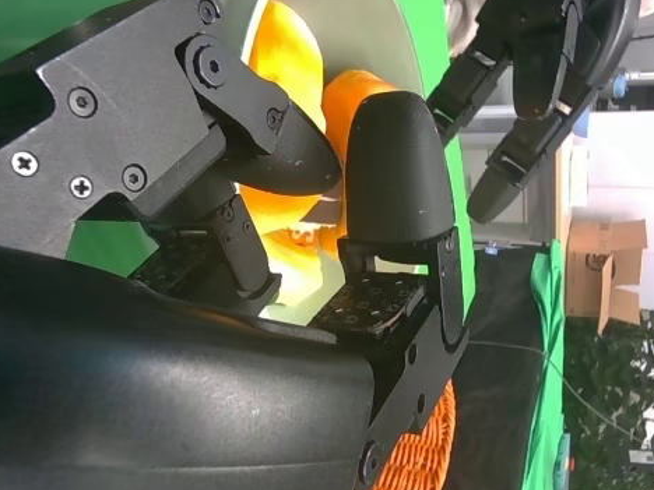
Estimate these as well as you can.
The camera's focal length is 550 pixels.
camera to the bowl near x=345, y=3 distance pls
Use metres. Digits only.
0.272
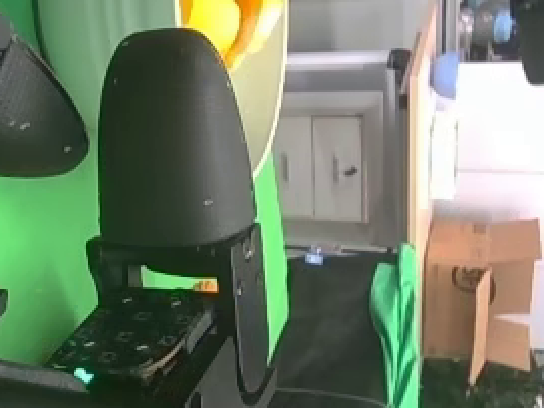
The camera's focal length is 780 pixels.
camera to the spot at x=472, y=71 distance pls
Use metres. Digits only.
2.486
